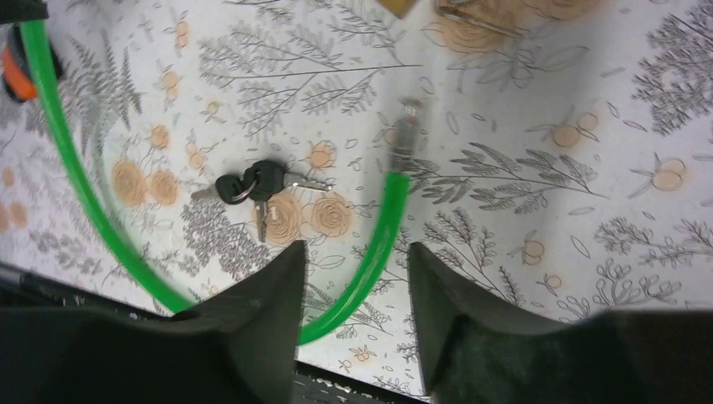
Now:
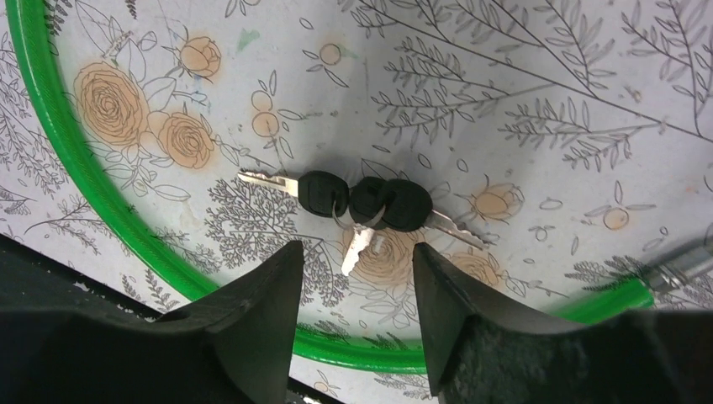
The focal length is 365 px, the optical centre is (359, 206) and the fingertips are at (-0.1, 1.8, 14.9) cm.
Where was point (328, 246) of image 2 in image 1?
[248, 226]
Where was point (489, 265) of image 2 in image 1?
[339, 201]
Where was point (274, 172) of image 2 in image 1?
[207, 187]
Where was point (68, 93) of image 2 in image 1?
[109, 184]
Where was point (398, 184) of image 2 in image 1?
[260, 164]
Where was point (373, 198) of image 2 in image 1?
[251, 178]
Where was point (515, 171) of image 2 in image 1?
[322, 131]
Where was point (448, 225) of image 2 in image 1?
[298, 180]
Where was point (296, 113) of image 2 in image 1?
[208, 147]
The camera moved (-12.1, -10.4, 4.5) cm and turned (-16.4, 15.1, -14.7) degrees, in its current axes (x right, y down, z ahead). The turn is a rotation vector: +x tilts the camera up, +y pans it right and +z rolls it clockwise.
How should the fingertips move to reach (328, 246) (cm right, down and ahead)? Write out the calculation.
Same point in image 1: (248, 226)
Lens distortion: small
Without the rotation = (248, 226) rotated by (16.4, -15.1, 14.7) degrees = (137, 68)
Shift in x = 137 - 328 = -191 px
Pixels from centre = 137 - 359 = -222 px
Depth = (focal length * move right - pixels from centre * move ahead) / shift = (365 * (-12.1) - (-222) * 4.5) / (-191) = (-4416.5 - (-999)) / (-191) = -3417.5 / (-191) = 17.9 cm
Right of the camera = (x - centre x) * depth / focal length = (328 - 359) * 17.9 / 365 = -1.5 cm
Down from the camera = (y - centre y) * depth / focal length = (246 - 206) * 17.9 / 365 = 2.0 cm
From the fingertips = (right, down, depth) - fingertips = (-1.5, 2.0, 17.9) - (-0.1, 1.8, 14.9) = (-1.4, 0.2, 3.0) cm
Would the fingertips close on that exact spot? no
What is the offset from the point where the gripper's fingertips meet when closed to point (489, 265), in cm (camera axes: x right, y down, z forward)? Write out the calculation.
Same point in image 1: (339, 201)
Lens distortion: small
Without the rotation = (339, 201) rotated by (16.4, -15.1, 14.7) degrees = (252, 72)
Shift in x = 252 - 489 = -237 px
Pixels from centre = 252 - 359 = -107 px
Depth = (focal length * move right - pixels from centre * move ahead) / shift = (365 * (-12.1) - (-107) * 4.5) / (-237) = (-4416.5 - (-481.5)) / (-237) = -3935 / (-237) = 16.6 cm
Right of the camera = (x - centre x) * depth / focal length = (489 - 359) * 16.6 / 365 = 5.9 cm
Down from the camera = (y - centre y) * depth / focal length = (265 - 206) * 16.6 / 365 = 2.7 cm
From the fingertips = (right, down, depth) - fingertips = (5.9, 2.7, 16.6) - (-0.1, 1.8, 14.9) = (6.0, 0.9, 1.7) cm
Would the fingertips close on that exact spot? no
